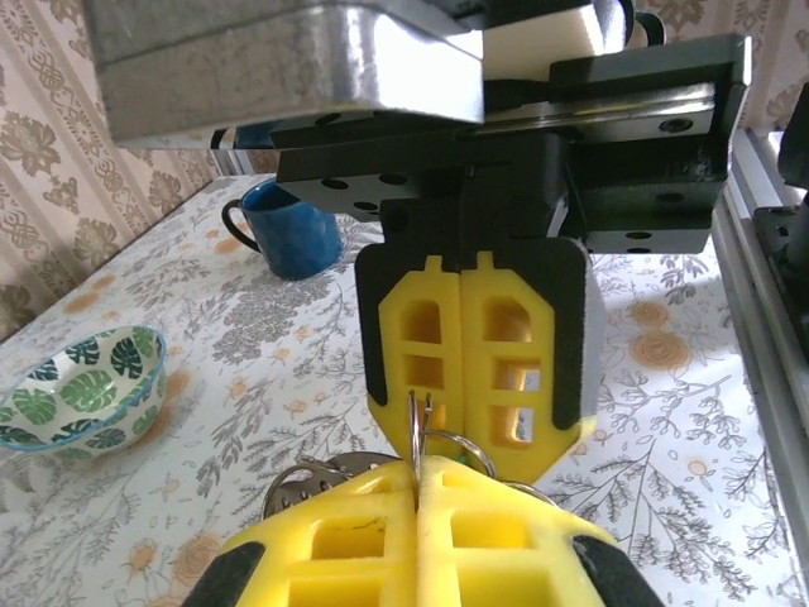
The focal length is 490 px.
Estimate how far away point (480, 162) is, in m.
0.104
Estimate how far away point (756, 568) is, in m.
0.235
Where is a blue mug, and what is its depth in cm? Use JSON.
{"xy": [296, 234], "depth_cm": 48.4}
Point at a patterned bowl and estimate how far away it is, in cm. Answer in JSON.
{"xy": [89, 398], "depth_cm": 40.5}
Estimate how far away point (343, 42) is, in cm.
4.9
